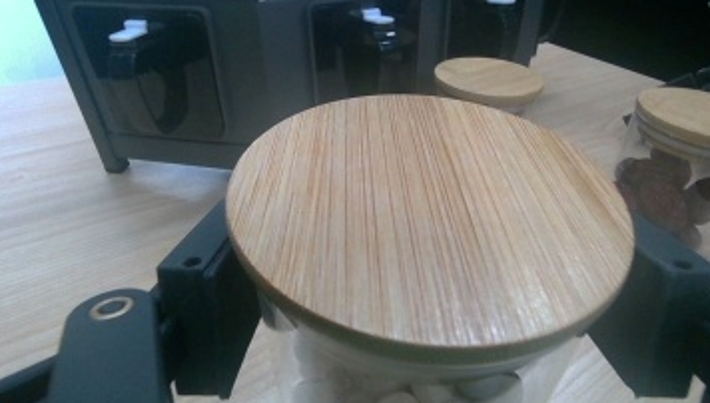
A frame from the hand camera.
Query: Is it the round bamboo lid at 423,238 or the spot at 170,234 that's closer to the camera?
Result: That would be the round bamboo lid at 423,238.
